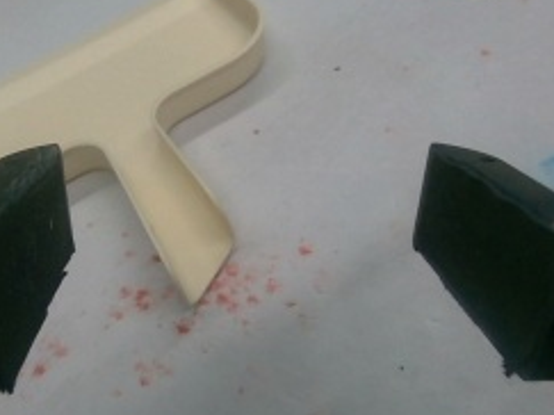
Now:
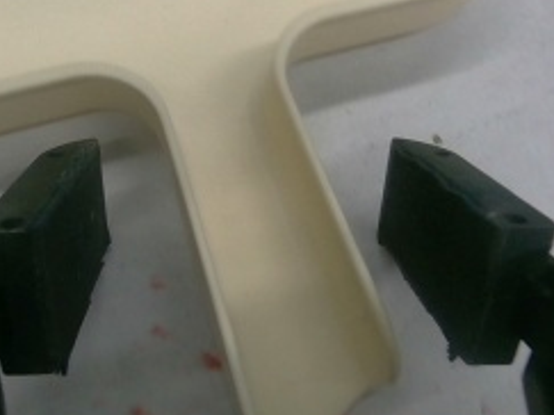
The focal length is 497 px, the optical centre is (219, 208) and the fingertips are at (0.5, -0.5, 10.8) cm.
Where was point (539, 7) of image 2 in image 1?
[301, 58]
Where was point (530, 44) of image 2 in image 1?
[299, 74]
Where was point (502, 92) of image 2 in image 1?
[288, 100]
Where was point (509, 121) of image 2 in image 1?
[293, 112]
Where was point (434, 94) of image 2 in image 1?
[253, 113]
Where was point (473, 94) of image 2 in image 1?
[272, 107]
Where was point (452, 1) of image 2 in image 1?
[248, 63]
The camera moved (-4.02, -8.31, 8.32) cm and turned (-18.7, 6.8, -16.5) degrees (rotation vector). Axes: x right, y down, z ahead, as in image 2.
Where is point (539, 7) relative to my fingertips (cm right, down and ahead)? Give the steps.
Same point in image 1: (301, 58)
Lens distortion: small
Corrected for the turn = (301, 58) rotated by (18.7, -6.8, 16.5) degrees = (320, -111)
Parallax in x = 320 - 539 = -219 px
Pixels from centre = 320 - 219 = 101 px
Depth = (focal length * move right - pixels from centre * move ahead) / parallax = (497 * (-4.02) - 101 * 8.32) / (-219) = (-1997.94 - 840.32) / (-219) = -2838.26 / (-219) = 13.0 cm
Right of the camera = (x - centre x) * depth / focal length = (539 - 219) * 13.0 / 497 = 8.4 cm
Down from the camera = (y - centre y) * depth / focal length = (7 - 208) * 13.0 / 497 = -5.3 cm
Offset = (right, down, depth) - fingertips = (8.4, -5.3, 13.0) - (0.5, -0.5, 10.8) = (7.9, -4.8, 2.2) cm
Between the fingers? no
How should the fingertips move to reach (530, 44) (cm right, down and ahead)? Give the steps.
Same point in image 1: (299, 74)
Lens distortion: small
Corrected for the turn = (299, 74) rotated by (18.7, -6.8, 16.5) degrees = (312, -92)
Parallax in x = 312 - 530 = -218 px
Pixels from centre = 312 - 219 = 93 px
Depth = (focal length * move right - pixels from centre * move ahead) / parallax = (497 * (-4.02) - 93 * 8.32) / (-218) = (-1997.94 - 773.76) / (-218) = -2771.7 / (-218) = 12.7 cm
Right of the camera = (x - centre x) * depth / focal length = (530 - 219) * 12.7 / 497 = 7.9 cm
Down from the camera = (y - centre y) * depth / focal length = (44 - 208) * 12.7 / 497 = -4.2 cm
Offset = (right, down, depth) - fingertips = (7.9, -4.2, 12.7) - (0.5, -0.5, 10.8) = (7.4, -3.7, 1.9) cm
Between the fingers? no
